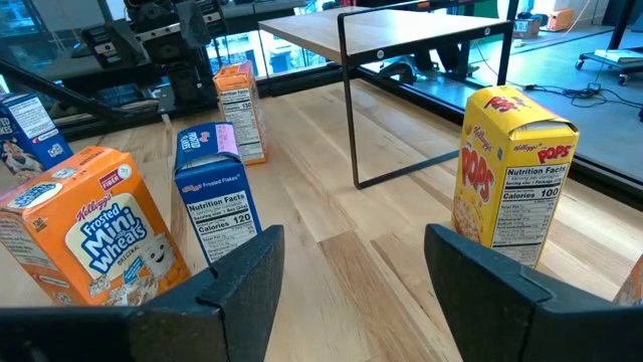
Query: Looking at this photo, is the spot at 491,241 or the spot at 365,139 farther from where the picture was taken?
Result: The spot at 365,139.
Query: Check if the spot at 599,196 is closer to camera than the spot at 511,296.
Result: No.
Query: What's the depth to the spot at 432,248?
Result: Approx. 9.9 centimetres.
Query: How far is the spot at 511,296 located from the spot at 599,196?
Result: Approx. 34.8 centimetres.
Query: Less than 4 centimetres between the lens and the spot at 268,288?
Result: No.
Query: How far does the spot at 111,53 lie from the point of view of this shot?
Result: Approx. 45.5 centimetres.
